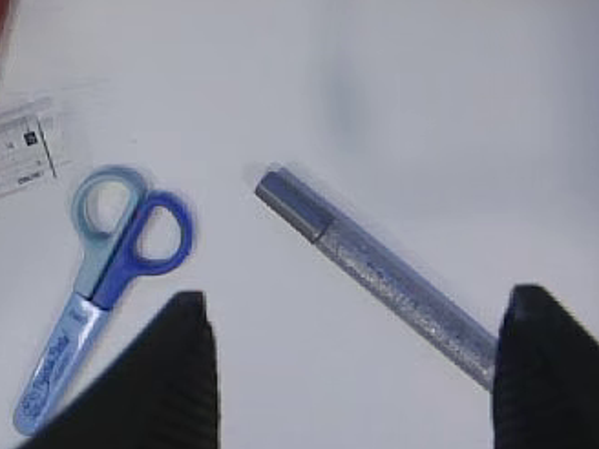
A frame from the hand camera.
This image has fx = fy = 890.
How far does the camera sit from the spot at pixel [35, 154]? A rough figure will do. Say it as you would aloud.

Fifteen inches

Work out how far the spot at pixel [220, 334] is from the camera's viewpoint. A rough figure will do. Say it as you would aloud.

Fifteen inches

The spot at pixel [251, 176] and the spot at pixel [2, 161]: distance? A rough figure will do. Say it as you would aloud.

Four inches

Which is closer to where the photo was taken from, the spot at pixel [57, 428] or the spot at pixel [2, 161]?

The spot at pixel [57, 428]

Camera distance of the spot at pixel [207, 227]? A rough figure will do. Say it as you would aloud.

Fifteen inches

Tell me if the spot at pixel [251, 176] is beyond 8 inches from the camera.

Yes

